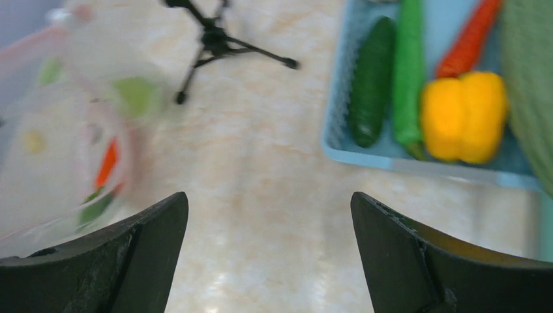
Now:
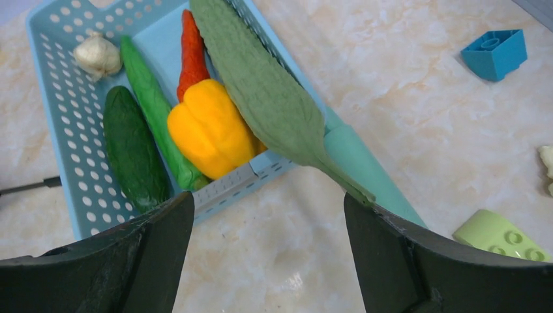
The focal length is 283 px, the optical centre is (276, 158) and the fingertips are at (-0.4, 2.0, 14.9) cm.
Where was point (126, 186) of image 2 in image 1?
[357, 109]
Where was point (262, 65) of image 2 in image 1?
out of view
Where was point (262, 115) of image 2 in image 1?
out of view
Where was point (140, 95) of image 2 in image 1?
[403, 39]
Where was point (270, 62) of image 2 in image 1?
out of view
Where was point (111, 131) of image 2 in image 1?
[369, 59]
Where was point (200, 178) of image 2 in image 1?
[418, 144]
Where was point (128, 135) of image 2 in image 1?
[380, 71]
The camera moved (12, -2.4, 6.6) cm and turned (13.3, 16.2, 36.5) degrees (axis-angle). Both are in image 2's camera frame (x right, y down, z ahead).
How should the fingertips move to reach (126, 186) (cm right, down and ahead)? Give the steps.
Match in image 1: (357, 109)
Lens distortion: small
Without the rotation = (357, 109) rotated by (-13.3, -16.2, -36.5) degrees = (256, 159)
Parallax in x = 256 - 126 = 130 px
Pixels from centre = 256 - 276 = -20 px
Depth = (focal length * move right - pixels from centre * move ahead) / parallax = (283 * 12 - (-20) * 6.6) / 130 = (3396 - (-132)) / 130 = 3528 / 130 = 27.1 cm
Right of the camera: about -14.5 cm
Down from the camera: about 2.7 cm
Offset = (right, down, depth) - fingertips = (-14.5, 2.7, 27.1) - (-0.4, 2.0, 14.9) = (-14.1, 0.7, 12.2) cm
Between the fingers? no
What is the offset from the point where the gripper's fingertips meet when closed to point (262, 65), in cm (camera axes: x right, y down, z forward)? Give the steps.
Match in image 1: out of view, so can't triangulate
Depth: about 20.8 cm
Right of the camera = (x - centre x) * depth / focal length = (262 - 276) * 20.8 / 283 = -1.0 cm
Down from the camera = (y - centre y) * depth / focal length = (65 - 158) * 20.8 / 283 = -6.8 cm
Offset = (right, down, depth) - fingertips = (-1.0, -6.8, 20.8) - (-0.4, 2.0, 14.9) = (-0.6, -8.8, 5.9) cm
Between the fingers? no
